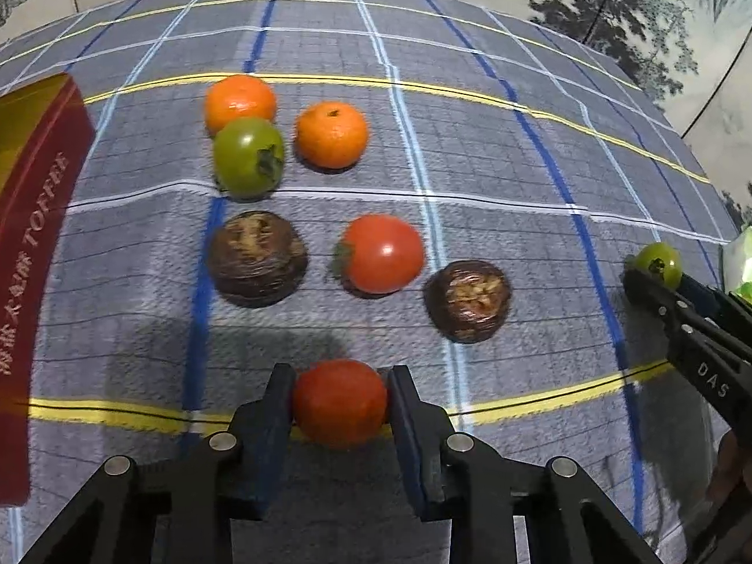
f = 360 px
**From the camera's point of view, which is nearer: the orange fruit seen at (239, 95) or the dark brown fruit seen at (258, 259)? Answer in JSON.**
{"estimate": "dark brown fruit"}

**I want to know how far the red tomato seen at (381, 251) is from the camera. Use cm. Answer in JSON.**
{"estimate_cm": 12.9}

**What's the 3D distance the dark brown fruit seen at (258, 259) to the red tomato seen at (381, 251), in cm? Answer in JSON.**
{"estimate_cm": 4.4}

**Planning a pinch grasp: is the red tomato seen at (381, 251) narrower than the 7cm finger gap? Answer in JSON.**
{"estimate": true}

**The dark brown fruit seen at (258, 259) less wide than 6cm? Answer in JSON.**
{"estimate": true}

